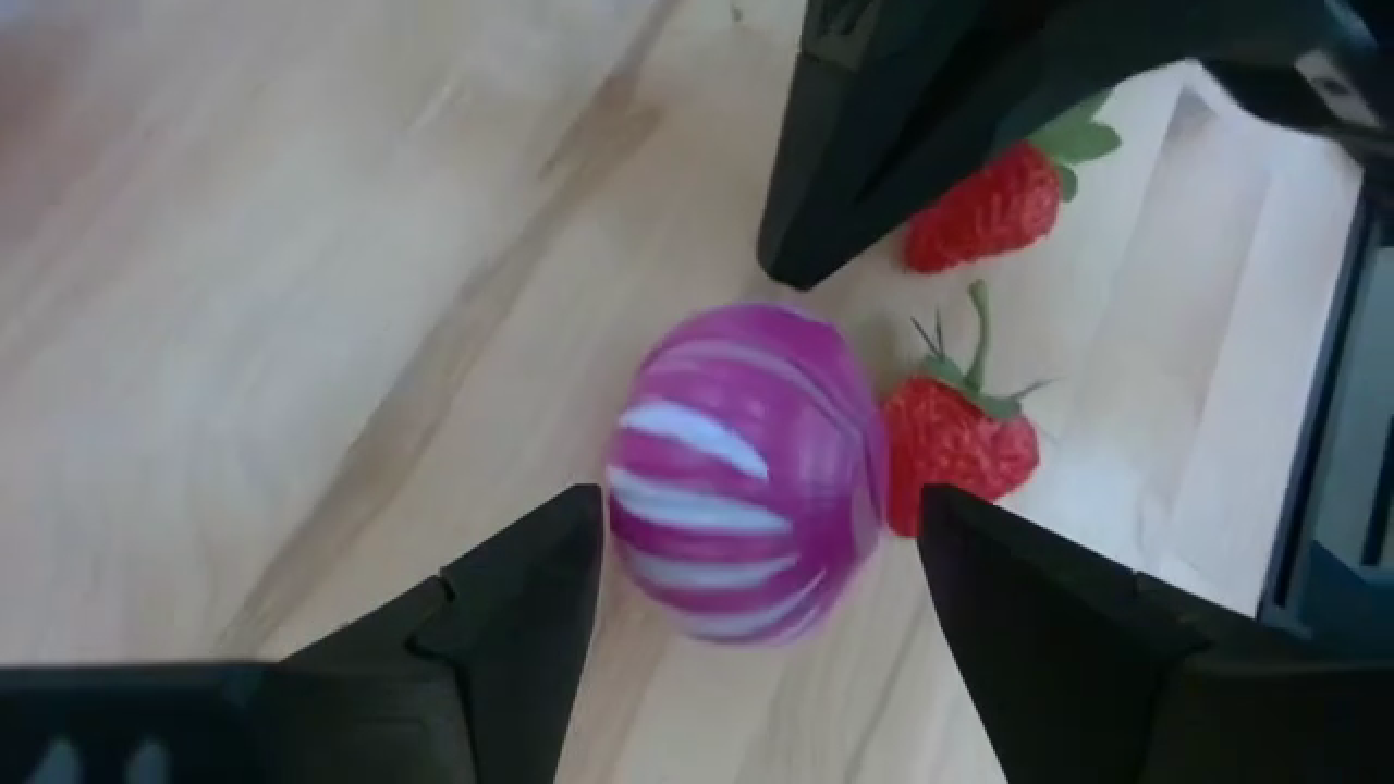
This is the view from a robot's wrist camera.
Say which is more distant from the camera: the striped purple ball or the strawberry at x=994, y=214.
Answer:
The strawberry sits farther back.
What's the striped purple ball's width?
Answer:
43 mm wide.
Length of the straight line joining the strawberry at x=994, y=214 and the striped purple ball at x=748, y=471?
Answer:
~93 mm
